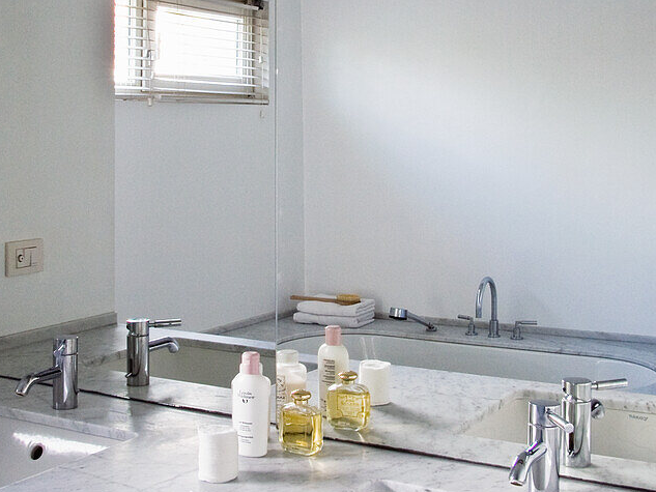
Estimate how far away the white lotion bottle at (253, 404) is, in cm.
165.7
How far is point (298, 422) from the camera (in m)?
1.669
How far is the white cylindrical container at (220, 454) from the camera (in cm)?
153.5
